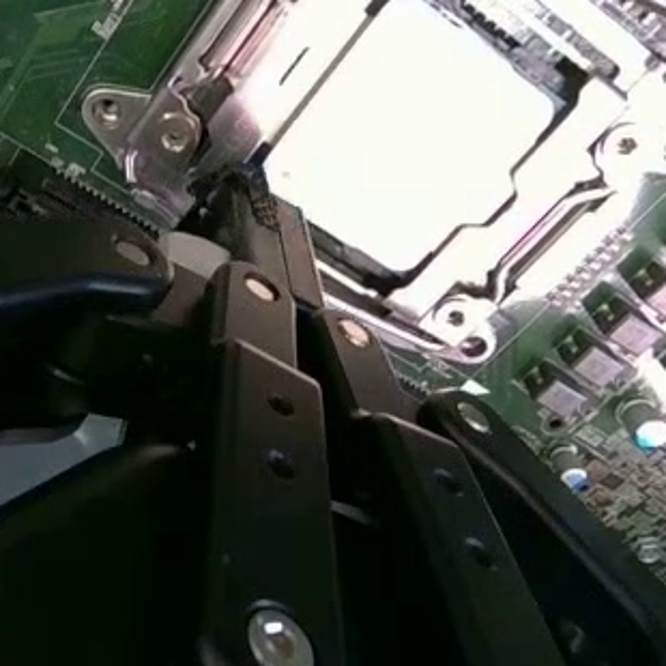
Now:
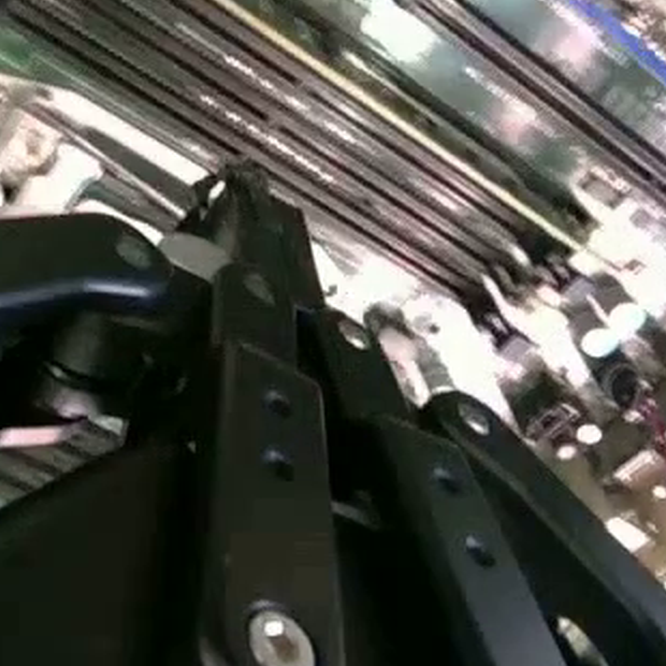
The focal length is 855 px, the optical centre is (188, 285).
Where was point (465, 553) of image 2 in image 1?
on the gripper
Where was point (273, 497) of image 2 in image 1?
on the gripper
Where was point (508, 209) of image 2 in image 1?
out of view
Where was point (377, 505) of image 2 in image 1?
on the gripper
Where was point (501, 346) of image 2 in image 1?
out of view
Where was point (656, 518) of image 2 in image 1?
out of view
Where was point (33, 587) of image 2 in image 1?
on the gripper
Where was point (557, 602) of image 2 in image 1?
on the gripper
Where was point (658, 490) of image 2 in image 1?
out of view
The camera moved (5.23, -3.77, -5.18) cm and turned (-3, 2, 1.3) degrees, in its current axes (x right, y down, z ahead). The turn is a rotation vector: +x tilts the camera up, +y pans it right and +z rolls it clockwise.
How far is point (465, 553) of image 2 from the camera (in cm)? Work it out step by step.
Same point in image 1: it moves with the camera, so can't triangulate
Depth by eye ≈ 8.2 cm
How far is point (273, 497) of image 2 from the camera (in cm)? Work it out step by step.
Same point in image 1: it moves with the camera, so can't triangulate
Depth by eye ≈ 7.8 cm
